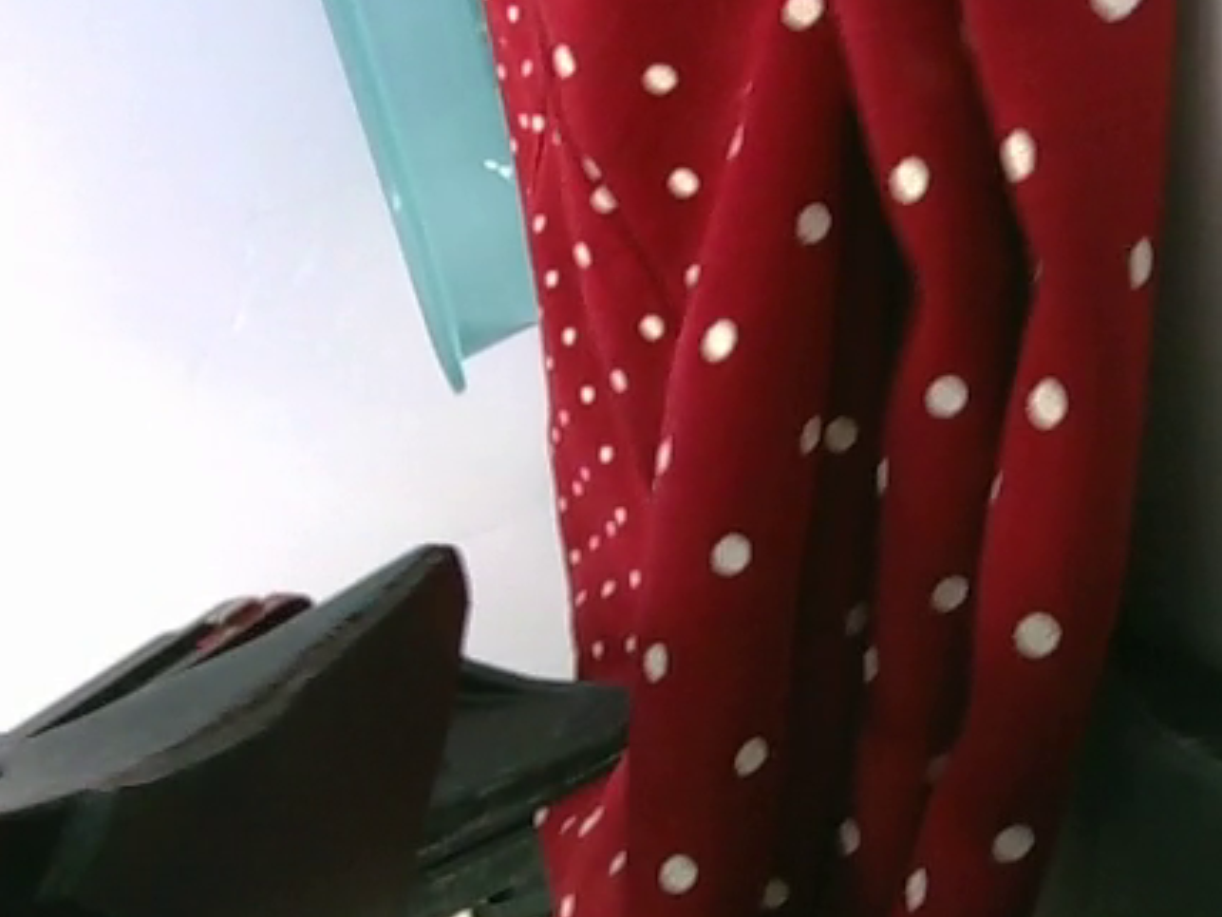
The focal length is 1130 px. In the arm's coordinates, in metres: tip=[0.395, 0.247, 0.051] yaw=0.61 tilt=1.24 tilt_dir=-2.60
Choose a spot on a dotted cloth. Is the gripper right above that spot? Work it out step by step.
Dotted cloth: pixel (790, 163)
Spot straight below the gripper: (885, 510)
Gap right in the image ≈ 0.009 m (as if seen from straight overhead; perspective puts the point's pixel left of the landing spot)
Gap up in the image ≈ 0.066 m
Image right, in the arm's axes = (cos(yaw), sin(yaw)) = (cos(0.61), sin(0.61)) = (0.820, 0.573)
Image up, in the arm's axes = (-sin(yaw), cos(yaw)) = (-0.573, 0.820)
Move = gap right * image right + gap up * image up = 0.009 * (0.820, 0.573) + 0.066 * (-0.573, 0.820) = (-0.030, 0.059) m
New position = tip + move = (0.395, 0.247) + (-0.030, 0.059) = (0.365, 0.306) m
Distance to move = sqrt((-0.030)^2 + 0.059^2) = 0.066 m
Lined up (within 0.02 m)? 0.066 >= 0.02, so no
